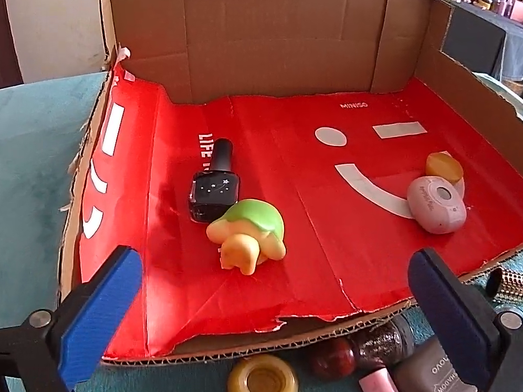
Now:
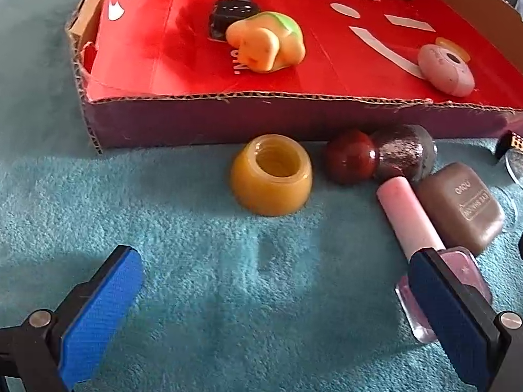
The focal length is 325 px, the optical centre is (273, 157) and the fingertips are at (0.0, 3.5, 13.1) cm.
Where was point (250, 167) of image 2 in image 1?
out of view
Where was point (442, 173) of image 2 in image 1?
[421, 356]
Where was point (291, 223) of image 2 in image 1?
out of view
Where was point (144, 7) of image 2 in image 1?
[121, 201]
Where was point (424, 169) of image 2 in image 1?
[405, 348]
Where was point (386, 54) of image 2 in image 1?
[373, 197]
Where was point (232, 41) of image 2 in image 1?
[213, 240]
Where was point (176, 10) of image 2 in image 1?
[155, 192]
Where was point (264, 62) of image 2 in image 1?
[247, 269]
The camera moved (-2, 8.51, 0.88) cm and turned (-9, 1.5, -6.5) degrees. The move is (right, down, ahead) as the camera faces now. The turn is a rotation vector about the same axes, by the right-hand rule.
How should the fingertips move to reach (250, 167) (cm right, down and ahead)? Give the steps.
In image 1: out of view, so can't triangulate
Depth by eye ≈ 13.0 cm
Right of the camera = (x - centre x) * depth / focal length = (250 - 273) * 13.0 / 325 = -0.9 cm
Down from the camera = (y - centre y) * depth / focal length = (167 - 157) * 13.0 / 325 = 0.4 cm
Offset = (right, down, depth) - fingertips = (-0.9, 0.4, 13.0) - (0.0, 3.5, 13.1) = (-0.9, -3.1, -0.1) cm
Would the fingertips close on that exact spot? no
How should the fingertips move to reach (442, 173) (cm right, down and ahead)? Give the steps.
In image 1: (421, 356)
Lens distortion: too large to triangulate
Depth by eye ≈ 14.9 cm
Right of the camera ≈ 8.6 cm
Down from the camera ≈ 0.8 cm
Offset = (right, down, depth) - fingertips = (8.6, 0.8, 14.9) - (0.0, 3.5, 13.1) = (8.6, -2.7, 1.8) cm
Would the fingertips close on that exact spot? no
